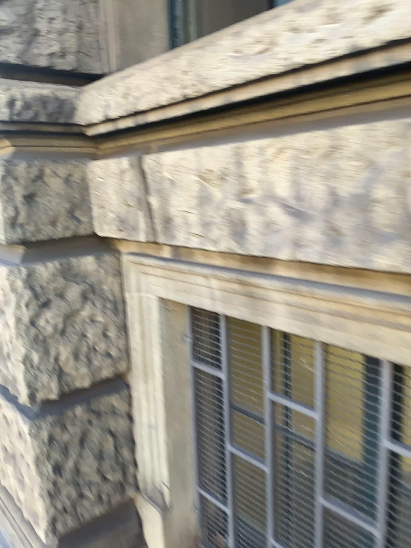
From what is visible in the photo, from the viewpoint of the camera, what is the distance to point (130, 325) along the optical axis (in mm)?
1559

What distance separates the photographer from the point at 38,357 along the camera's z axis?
145 cm

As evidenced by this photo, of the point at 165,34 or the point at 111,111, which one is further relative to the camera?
the point at 165,34

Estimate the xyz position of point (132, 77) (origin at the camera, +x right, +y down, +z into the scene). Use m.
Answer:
(-0.19, -0.50, 1.18)

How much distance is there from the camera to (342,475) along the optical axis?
1204mm

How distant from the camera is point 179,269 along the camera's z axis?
1304mm

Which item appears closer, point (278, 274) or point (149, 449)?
point (278, 274)

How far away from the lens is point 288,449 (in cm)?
132

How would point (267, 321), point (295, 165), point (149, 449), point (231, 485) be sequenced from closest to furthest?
1. point (295, 165)
2. point (267, 321)
3. point (231, 485)
4. point (149, 449)

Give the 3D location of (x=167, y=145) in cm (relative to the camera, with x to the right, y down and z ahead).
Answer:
(-10, -33, 122)

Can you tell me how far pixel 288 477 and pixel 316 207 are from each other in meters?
0.87

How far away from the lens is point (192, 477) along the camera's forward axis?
1673 millimetres

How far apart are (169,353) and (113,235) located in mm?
440

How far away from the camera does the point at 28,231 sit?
1.39 m

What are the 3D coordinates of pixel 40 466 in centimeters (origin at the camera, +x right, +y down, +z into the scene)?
(-54, 66, 151)

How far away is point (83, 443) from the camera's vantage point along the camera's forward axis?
63.7 inches

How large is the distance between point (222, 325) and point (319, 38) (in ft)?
2.76

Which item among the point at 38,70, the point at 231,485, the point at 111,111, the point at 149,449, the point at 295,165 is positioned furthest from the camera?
the point at 149,449

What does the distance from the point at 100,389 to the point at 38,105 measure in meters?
0.97

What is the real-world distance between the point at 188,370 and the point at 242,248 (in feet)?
2.38

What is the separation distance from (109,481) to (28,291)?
2.68 ft

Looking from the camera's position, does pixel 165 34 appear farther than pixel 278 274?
Yes

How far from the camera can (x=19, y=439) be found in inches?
65.5
